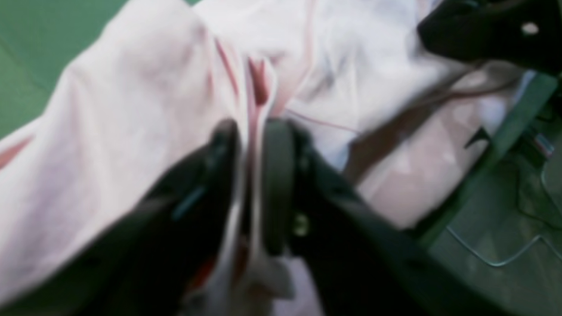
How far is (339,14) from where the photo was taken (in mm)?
185

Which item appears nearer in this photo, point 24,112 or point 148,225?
point 148,225

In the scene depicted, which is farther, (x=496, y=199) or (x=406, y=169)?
(x=496, y=199)

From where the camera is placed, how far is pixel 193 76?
0.143 metres

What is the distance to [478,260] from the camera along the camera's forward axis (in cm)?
118.1

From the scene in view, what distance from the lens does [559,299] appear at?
120.9 centimetres

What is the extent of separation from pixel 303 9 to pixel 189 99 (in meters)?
0.091

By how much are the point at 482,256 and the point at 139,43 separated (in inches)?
53.45

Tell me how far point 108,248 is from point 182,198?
0.072 feet

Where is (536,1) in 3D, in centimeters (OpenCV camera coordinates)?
(12.5, -7.7, 16.9)

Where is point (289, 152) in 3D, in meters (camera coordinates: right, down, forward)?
(0.002, -0.002, 0.101)

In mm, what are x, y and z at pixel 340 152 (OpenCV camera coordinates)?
(29, -2, 164)

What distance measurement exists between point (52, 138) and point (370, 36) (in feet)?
0.551

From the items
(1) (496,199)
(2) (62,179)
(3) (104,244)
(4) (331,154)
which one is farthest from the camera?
(1) (496,199)

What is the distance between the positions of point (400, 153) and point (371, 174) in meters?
0.022

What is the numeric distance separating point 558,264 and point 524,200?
0.827 feet

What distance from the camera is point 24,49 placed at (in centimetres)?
17.1

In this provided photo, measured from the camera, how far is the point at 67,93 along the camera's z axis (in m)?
0.132

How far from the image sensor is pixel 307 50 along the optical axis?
0.572 ft

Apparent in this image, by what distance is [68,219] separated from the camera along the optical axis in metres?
0.130

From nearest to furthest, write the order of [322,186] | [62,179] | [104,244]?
[104,244]
[322,186]
[62,179]

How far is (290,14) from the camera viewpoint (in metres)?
0.184

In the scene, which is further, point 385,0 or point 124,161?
point 385,0
